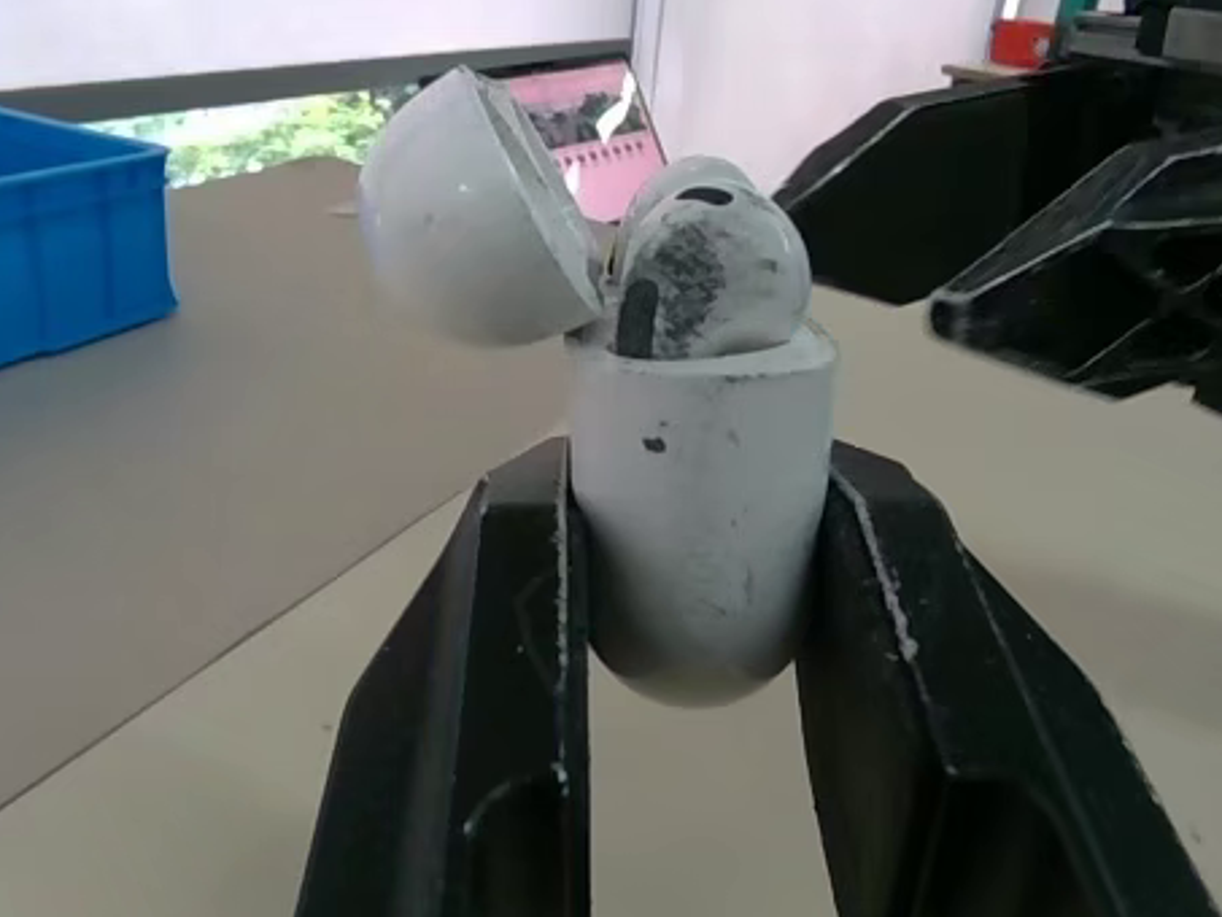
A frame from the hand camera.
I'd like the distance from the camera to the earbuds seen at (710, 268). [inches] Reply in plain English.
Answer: In camera coordinates, the earbuds seen at (710, 268) has a depth of 3.0 inches.
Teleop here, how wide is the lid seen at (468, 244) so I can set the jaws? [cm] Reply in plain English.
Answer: The estimated width of the lid seen at (468, 244) is 1.5 centimeters.
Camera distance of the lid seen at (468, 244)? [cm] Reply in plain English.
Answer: From the viewpoint of this photo, the lid seen at (468, 244) is 7.1 centimeters away.
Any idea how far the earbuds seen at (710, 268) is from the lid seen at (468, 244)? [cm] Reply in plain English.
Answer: In the real scene, the earbuds seen at (710, 268) and the lid seen at (468, 244) are separated by 1.7 centimeters, point to point.
